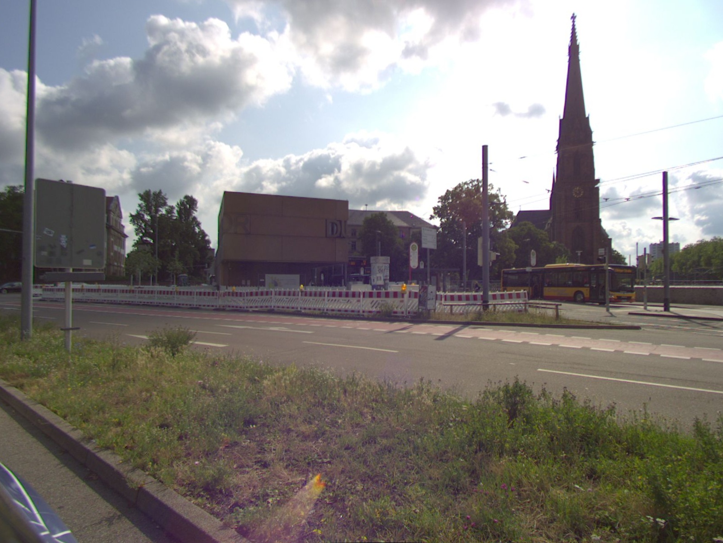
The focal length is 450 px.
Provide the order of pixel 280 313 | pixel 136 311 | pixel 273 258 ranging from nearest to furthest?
pixel 280 313, pixel 136 311, pixel 273 258

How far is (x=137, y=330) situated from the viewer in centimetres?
1562

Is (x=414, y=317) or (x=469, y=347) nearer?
(x=469, y=347)

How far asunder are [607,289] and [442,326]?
1987cm

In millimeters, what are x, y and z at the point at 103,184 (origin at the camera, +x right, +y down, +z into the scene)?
(-5287, -1736, 9489)

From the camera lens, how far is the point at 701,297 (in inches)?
1300

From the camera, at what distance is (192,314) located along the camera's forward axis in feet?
78.0

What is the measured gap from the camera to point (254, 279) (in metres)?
35.8

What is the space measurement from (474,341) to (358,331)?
3858 mm

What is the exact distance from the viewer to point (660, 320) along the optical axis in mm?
19158

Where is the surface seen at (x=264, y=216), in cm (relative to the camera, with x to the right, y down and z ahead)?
(-697, -381, 3271)

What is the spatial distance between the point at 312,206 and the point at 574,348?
26057 millimetres

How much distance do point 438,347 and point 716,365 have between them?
17.4ft

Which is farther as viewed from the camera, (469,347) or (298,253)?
(298,253)

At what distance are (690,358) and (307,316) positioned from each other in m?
14.6

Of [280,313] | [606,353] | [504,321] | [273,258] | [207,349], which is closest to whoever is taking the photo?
[606,353]

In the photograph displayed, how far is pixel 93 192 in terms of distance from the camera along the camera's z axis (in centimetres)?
933

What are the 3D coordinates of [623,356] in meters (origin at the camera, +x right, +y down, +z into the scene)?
(5.41, 1.70, 9.09)

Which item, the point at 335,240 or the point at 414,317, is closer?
the point at 414,317

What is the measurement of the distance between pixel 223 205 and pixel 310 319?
16.9 meters

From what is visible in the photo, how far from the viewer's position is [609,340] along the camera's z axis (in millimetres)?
11475

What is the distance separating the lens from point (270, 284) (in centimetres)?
3349

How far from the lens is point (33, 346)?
9.93 metres
